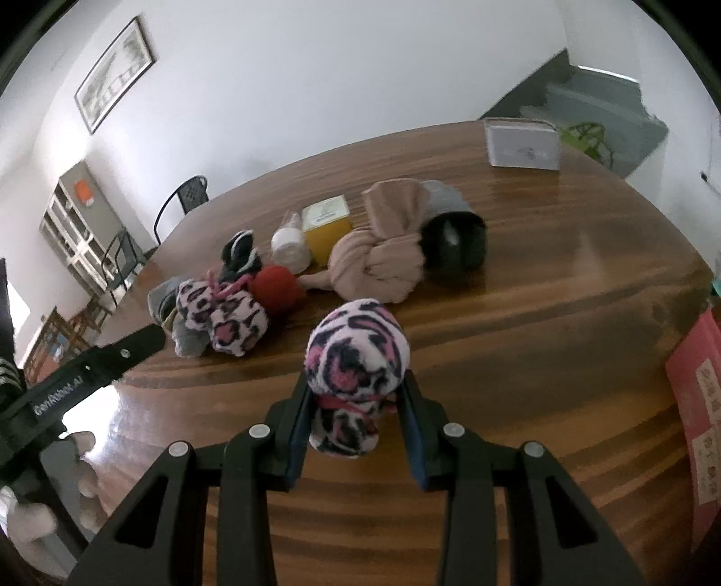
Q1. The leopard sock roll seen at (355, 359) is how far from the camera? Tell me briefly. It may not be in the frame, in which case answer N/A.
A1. The depth is 9.1 centimetres.

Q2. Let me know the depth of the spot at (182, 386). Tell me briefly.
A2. Estimated at 21.9 centimetres.

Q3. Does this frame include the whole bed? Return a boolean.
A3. False

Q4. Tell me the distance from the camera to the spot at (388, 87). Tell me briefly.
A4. 127.9 centimetres from the camera.

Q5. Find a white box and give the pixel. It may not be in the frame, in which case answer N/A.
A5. (522, 144)

